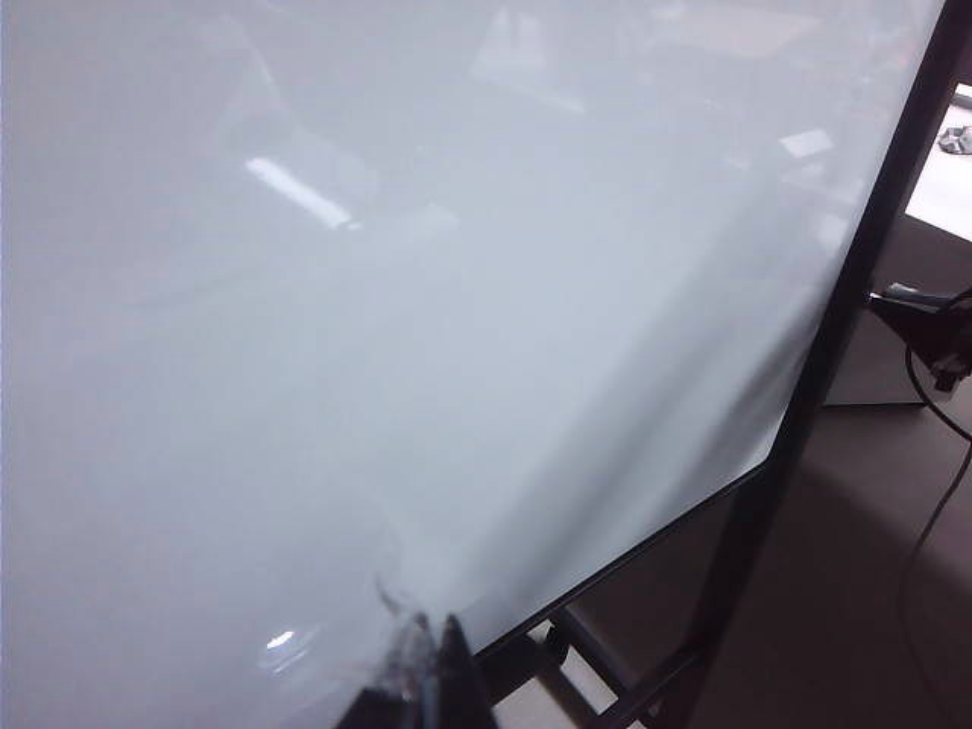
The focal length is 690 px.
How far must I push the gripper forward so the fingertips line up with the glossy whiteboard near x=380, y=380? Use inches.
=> About 8.5in.
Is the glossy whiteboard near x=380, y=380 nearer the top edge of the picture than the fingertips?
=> Yes.
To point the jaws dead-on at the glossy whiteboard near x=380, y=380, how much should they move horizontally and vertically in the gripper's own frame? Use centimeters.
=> It's 4.9cm to the left and 8.4cm down.
